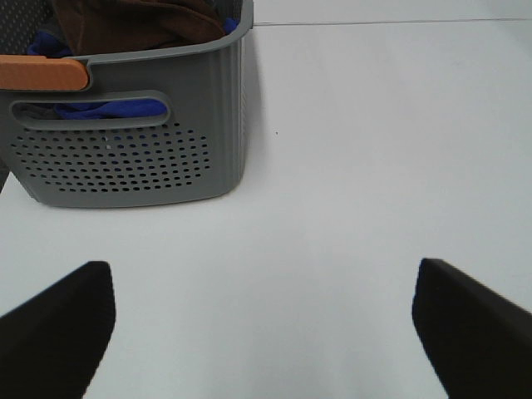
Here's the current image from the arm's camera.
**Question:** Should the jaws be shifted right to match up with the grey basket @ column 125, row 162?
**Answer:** No

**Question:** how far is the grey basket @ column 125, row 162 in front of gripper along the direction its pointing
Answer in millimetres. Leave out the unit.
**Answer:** 268

